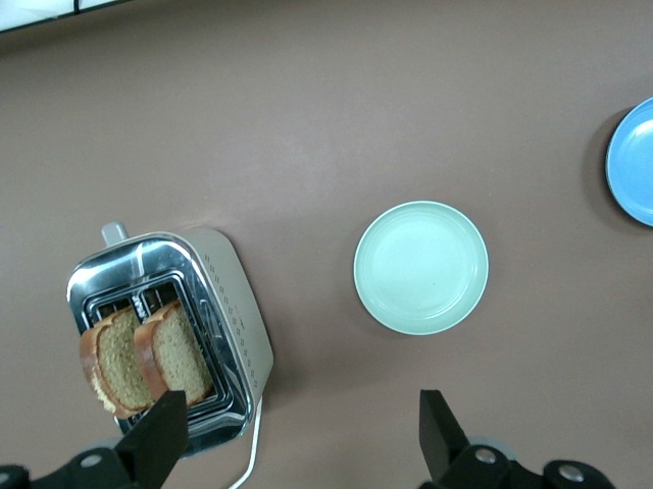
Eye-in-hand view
Query: Is the tool center point of the end effector to the left of the toaster?
Result: No
Query: So in this frame, is the bread slice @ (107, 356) off to the right or the left of the gripper?
Result: Left
Query: To land on the toaster, should the bread slice move up or down on screen?
Result: Up
Query: Does a forward move of 58 centimetres leave the gripper's fingertips short of the toaster?
Result: No
